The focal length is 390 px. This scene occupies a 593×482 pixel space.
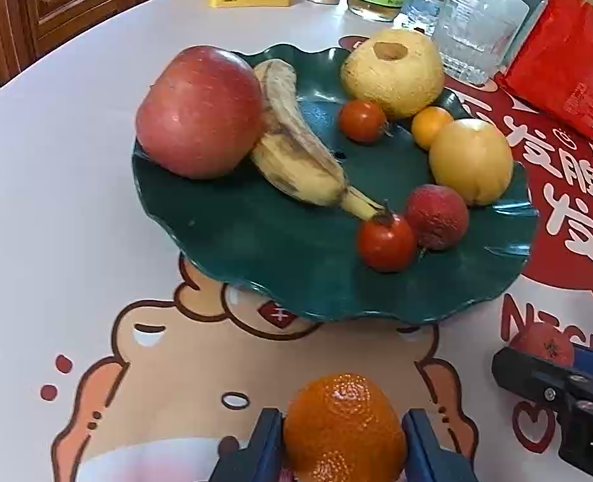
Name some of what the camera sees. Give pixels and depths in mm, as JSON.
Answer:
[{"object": "tomato", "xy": [387, 241], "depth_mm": 171}, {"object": "yellow round fruit", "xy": [471, 162], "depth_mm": 201}, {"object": "green plate", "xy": [276, 273], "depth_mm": 162}, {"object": "tangerine", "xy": [344, 439], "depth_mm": 91}, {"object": "spotted banana", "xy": [298, 146], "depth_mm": 187}, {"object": "lychee", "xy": [438, 216], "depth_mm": 183}]

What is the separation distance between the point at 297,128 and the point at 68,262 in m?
0.133

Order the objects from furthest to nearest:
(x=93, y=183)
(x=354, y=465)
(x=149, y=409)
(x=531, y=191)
(x=531, y=191), (x=93, y=183), (x=149, y=409), (x=354, y=465)

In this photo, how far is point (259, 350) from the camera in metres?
0.161

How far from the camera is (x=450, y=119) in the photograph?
0.247 m

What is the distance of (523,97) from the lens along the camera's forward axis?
375 millimetres

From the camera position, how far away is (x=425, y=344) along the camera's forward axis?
0.173 meters

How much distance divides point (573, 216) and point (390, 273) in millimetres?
202

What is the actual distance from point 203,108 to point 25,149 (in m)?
0.168

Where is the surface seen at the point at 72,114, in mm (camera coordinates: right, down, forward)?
(-171, -104, 255)

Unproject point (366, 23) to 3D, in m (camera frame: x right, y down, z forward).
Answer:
(0.079, -0.281, 0.438)

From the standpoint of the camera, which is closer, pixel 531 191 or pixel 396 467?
pixel 396 467

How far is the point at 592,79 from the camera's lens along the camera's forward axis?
1.023 feet

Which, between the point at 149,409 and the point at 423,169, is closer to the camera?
the point at 149,409

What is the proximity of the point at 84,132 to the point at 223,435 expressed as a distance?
0.224 meters

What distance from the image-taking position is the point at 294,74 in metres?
0.253

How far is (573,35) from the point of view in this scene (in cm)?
29.0

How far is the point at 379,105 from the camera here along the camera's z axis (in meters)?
0.247
